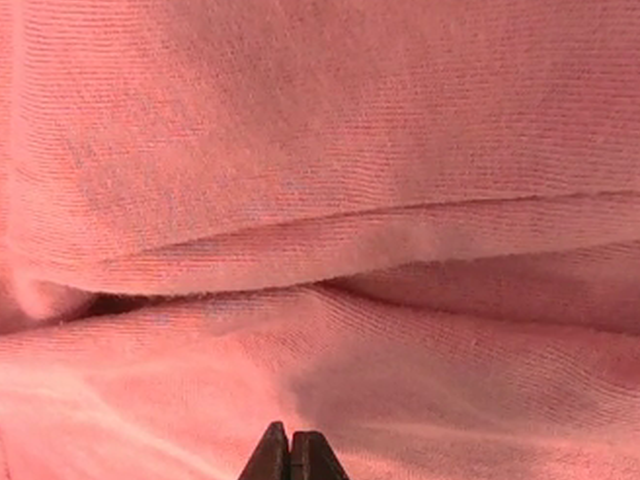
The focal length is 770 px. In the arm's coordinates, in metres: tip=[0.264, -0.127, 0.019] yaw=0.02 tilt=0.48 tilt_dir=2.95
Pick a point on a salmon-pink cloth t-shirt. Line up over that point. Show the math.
Salmon-pink cloth t-shirt: at (512, 184)
Where the gripper would land: (308, 423)
Gap right in the image ≈ 0.029 m
Gap up in the image ≈ 0.066 m
Image right, in the arm's axes = (cos(yaw), sin(yaw)) = (cos(0.02), sin(0.02)) = (1.000, 0.020)
Image up, in the arm's axes = (-sin(yaw), cos(yaw)) = (-0.020, 1.000)
Move = gap right × image right + gap up × image up = 0.029 × (1.000, 0.020) + 0.066 × (-0.020, 1.000) = (0.028, 0.067) m
New position = tip + move = (0.264, -0.127) + (0.028, 0.067) = (0.292, -0.060) m
Distance to move = √(0.028² + 0.067²) = 0.073 m
Already lined up (within 0.02 m)? 0.073 ≥ 0.02, so no
